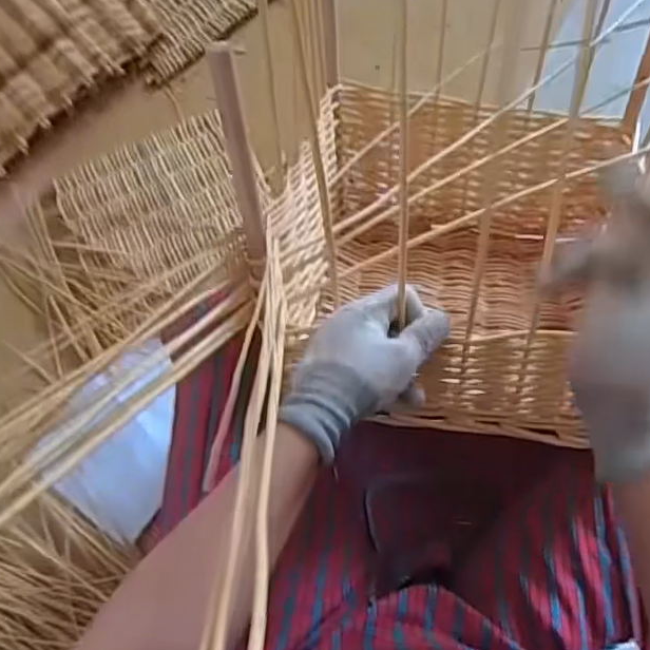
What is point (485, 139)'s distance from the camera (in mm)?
695

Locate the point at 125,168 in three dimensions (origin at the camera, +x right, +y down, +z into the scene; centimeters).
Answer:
(-31.2, -23.1, 105.1)

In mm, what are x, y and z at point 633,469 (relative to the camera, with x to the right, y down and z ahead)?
(189, 89, 339)

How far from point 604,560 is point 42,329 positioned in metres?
0.901

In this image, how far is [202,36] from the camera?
1.121 meters

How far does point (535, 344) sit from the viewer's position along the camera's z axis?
0.459 m

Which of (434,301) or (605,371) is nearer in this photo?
(605,371)

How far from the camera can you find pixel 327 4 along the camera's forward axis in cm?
65.7

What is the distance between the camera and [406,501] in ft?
2.024

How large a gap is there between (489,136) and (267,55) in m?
0.568

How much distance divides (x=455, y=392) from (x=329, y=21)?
15.67 inches

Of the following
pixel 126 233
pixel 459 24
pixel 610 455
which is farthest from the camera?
pixel 126 233

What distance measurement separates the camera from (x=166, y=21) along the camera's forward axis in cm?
111.9

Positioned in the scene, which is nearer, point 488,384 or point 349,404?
point 349,404

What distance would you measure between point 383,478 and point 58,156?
2.560 feet

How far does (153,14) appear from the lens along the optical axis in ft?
3.679

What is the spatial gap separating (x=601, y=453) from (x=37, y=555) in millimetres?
830

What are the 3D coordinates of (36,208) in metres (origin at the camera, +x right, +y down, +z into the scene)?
(-0.453, -0.167, 1.047)

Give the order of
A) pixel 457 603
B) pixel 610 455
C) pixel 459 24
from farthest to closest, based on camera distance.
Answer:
1. pixel 459 24
2. pixel 457 603
3. pixel 610 455

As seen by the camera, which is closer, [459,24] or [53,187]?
[459,24]

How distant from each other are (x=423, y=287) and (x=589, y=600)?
0.363 m

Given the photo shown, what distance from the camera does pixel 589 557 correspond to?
0.450 m

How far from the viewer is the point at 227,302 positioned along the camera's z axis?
0.447 meters
